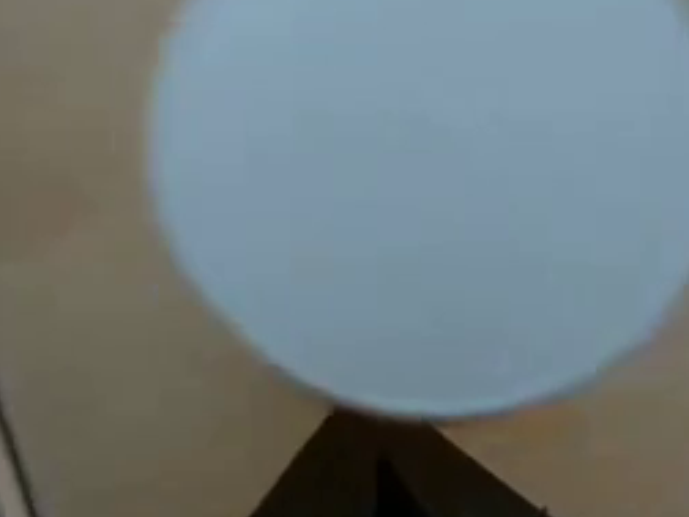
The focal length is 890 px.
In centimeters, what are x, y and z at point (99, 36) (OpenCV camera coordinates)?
(-3.9, -3.5, 13.9)

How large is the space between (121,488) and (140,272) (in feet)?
0.105

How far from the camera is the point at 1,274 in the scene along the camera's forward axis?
0.132m

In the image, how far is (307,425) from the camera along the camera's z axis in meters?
0.128

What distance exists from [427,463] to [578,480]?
0.048 m

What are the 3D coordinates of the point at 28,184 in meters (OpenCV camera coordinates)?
(-0.049, -0.011, 0.135)

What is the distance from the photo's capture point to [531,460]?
127 millimetres

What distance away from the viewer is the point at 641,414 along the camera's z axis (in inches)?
5.03

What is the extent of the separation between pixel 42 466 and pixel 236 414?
3.0 centimetres

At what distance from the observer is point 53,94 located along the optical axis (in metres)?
0.137

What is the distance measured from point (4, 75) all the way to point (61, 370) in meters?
0.048

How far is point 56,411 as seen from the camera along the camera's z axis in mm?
128

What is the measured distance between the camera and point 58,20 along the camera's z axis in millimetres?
139

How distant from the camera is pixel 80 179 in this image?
135mm

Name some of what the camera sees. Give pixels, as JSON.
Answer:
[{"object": "round white cap", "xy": [433, 138]}]
